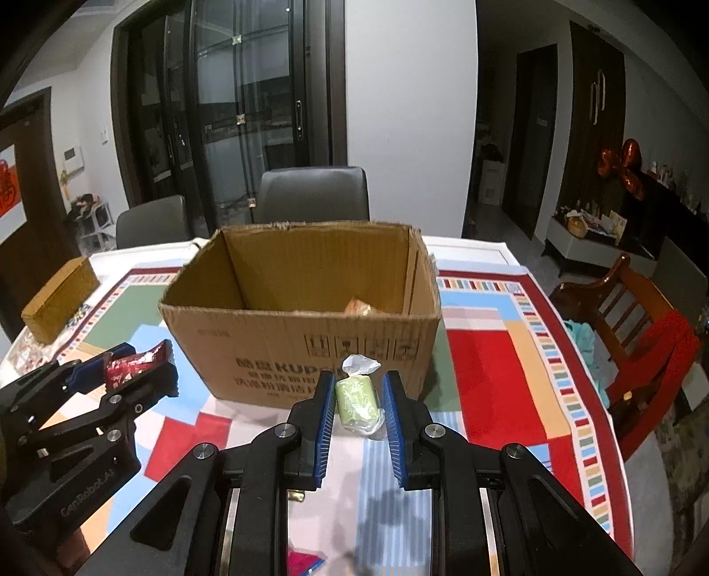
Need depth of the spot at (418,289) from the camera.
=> 0.259 m.
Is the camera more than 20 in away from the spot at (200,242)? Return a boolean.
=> True
